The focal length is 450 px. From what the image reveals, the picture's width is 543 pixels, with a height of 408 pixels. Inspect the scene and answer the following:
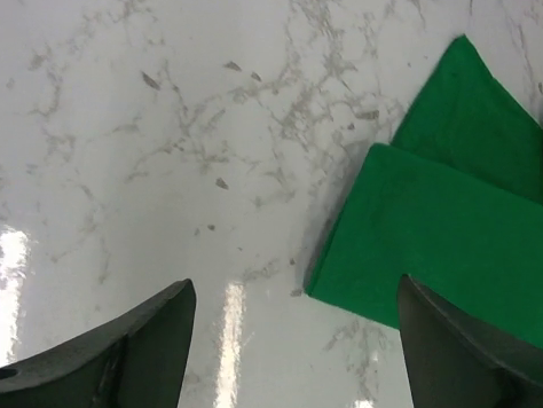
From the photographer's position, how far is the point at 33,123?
0.30 meters

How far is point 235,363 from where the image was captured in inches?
13.18

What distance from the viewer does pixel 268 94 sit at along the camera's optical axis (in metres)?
0.36

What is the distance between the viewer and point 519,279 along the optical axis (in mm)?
336

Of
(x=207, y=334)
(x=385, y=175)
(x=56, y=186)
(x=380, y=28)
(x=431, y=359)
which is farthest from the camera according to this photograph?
(x=380, y=28)

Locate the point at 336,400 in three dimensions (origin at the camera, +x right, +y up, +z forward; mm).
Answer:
(54, -165, 363)

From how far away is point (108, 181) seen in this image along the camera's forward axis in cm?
31.3

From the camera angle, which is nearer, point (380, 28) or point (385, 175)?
point (385, 175)

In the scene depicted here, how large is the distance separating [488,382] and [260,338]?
28.4 centimetres

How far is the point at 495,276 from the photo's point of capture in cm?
33.8

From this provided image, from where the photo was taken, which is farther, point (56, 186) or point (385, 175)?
point (385, 175)

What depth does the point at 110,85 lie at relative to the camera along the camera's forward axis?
31.9 centimetres

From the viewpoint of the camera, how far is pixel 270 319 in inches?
13.69

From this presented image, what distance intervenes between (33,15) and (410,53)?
0.31 metres

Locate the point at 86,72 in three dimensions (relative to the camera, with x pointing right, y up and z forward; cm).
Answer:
(-12.4, 8.8, 31.5)

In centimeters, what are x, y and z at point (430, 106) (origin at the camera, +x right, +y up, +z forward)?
(15.1, 9.3, 42.3)

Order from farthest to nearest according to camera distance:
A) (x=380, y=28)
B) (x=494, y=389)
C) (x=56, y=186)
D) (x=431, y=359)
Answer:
(x=380, y=28) > (x=56, y=186) > (x=431, y=359) > (x=494, y=389)

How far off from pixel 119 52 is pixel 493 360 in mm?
316

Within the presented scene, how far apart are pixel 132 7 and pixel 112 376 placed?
307 millimetres

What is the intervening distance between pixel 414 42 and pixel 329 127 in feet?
0.43

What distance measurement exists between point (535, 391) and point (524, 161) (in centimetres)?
47.4

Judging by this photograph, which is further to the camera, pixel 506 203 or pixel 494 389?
pixel 506 203

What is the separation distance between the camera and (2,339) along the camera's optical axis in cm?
28.2
